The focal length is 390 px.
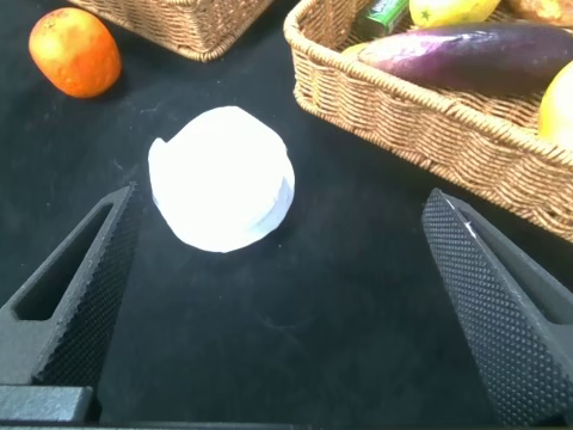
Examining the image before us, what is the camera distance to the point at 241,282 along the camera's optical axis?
26.8 cm

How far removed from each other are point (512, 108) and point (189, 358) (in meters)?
0.288

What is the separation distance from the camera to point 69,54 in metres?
0.318

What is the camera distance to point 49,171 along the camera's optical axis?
0.336 metres

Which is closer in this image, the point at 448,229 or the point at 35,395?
the point at 35,395

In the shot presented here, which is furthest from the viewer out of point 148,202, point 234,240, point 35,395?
point 148,202

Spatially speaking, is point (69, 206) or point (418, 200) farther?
point (69, 206)

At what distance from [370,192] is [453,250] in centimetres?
18.1

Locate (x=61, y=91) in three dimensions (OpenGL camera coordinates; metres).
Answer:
(-0.233, 0.128, -0.383)

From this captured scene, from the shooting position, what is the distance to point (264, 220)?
10.74 inches

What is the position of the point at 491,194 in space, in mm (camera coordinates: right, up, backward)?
(133, 14, -264)

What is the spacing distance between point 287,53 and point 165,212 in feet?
0.628

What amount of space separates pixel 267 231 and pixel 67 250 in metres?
0.188

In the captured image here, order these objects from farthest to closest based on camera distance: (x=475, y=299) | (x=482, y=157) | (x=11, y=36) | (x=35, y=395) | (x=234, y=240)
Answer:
(x=11, y=36) → (x=234, y=240) → (x=482, y=157) → (x=475, y=299) → (x=35, y=395)

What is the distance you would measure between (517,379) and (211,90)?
32.9cm

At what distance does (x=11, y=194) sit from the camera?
331mm

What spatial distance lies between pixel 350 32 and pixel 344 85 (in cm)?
10.1

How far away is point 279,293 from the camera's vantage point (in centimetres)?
26.1

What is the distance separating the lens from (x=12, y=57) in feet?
1.379

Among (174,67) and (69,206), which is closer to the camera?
(69,206)

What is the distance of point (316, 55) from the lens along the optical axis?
261 millimetres

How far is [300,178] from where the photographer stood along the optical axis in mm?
298

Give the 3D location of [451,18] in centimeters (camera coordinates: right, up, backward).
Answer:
(12.2, 14.6, -29.9)
